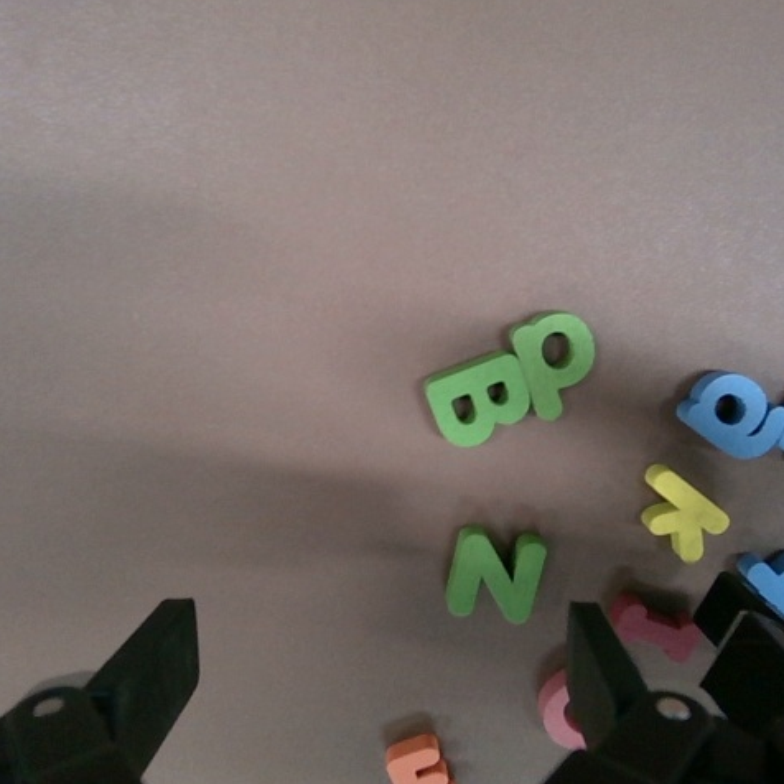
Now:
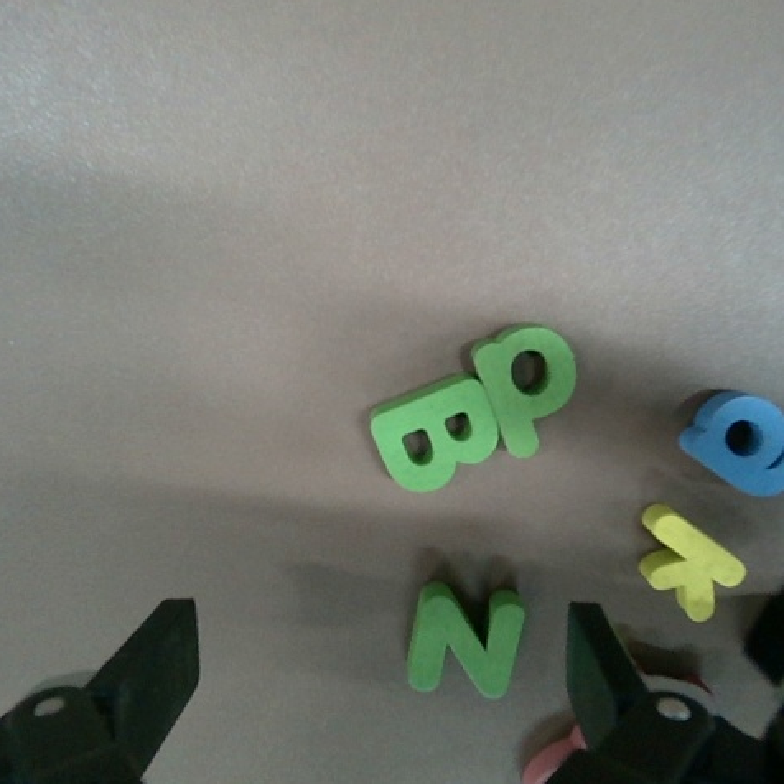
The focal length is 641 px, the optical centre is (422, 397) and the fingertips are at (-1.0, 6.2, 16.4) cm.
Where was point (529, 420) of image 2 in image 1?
[555, 390]
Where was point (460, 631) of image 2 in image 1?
[492, 566]
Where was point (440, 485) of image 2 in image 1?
[481, 441]
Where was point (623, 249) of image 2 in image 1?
[634, 252]
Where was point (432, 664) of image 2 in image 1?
[467, 593]
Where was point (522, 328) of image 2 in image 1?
[552, 314]
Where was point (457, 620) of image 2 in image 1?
[489, 556]
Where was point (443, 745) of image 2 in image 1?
[472, 665]
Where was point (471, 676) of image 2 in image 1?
[500, 604]
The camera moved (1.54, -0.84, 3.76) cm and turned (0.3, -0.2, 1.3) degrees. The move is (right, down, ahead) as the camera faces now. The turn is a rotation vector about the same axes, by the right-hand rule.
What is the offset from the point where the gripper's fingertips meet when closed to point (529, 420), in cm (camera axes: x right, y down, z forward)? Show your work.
Match in image 1: (555, 390)
Lens distortion: small
Without the rotation = (555, 390) rotated by (-0.3, 0.2, -1.3) degrees = (557, 390)
Disparity in y = 390 - 420 = -30 px
Pixels from centre = 390 - 397 = -7 px
Depth = (focal length * move down - pixels from centre * move ahead) / disparity = (641 * (-0.84) - (-7) * 3.76) / (-30) = (-538.44 - (-26.32)) / (-30) = -512.12 / (-30) = 17.1 cm
Right of the camera = (x - centre x) * depth / focal length = (529 - 422) * 17.1 / 641 = 2.9 cm
Down from the camera = (y - centre y) * depth / focal length = (420 - 397) * 17.1 / 641 = 0.6 cm
From the fingertips = (right, down, depth) - fingertips = (2.9, 0.6, 17.1) - (-1.0, 6.2, 16.4) = (3.9, -5.6, 0.7) cm
Between the fingers? no
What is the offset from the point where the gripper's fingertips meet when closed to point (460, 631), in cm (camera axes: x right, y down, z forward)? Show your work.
Match in image 1: (492, 566)
Lens distortion: small
Without the rotation = (492, 566) rotated by (-0.3, 0.2, -1.3) degrees = (498, 568)
Disparity in y = 568 - 631 = -63 px
Pixels from centre = 568 - 397 = 171 px
Depth = (focal length * move down - pixels from centre * move ahead) / disparity = (641 * (-0.84) - 171 * 3.76) / (-63) = (-538.44 - 642.96) / (-63) = -1181.4 / (-63) = 18.8 cm
Right of the camera = (x - centre x) * depth / focal length = (460 - 422) * 18.8 / 641 = 1.1 cm
Down from the camera = (y - centre y) * depth / focal length = (631 - 397) * 18.8 / 641 = 6.9 cm
From the fingertips = (right, down, depth) - fingertips = (1.1, 6.9, 18.8) - (-1.0, 6.2, 16.4) = (2.1, 0.7, 2.4) cm
Between the fingers? no
